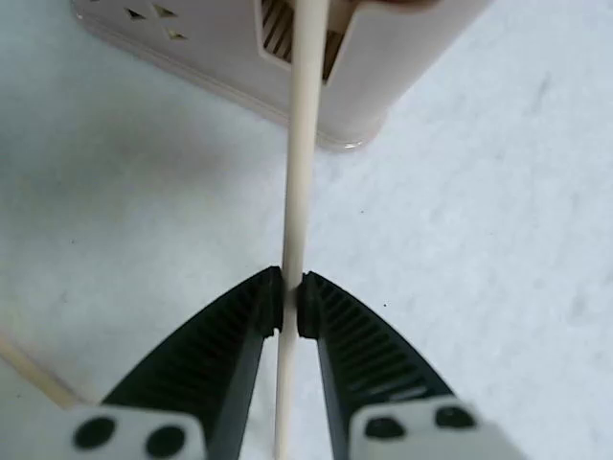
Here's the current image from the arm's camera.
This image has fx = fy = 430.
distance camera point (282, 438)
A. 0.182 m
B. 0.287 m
A.
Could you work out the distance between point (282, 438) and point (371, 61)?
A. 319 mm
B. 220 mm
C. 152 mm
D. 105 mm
C.
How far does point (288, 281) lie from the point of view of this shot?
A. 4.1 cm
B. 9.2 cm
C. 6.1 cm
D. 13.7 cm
D.
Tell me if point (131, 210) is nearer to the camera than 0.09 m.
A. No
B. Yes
A.
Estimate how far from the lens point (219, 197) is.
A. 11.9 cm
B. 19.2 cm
B.
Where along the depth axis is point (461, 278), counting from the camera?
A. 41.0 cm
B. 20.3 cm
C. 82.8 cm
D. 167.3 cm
B.
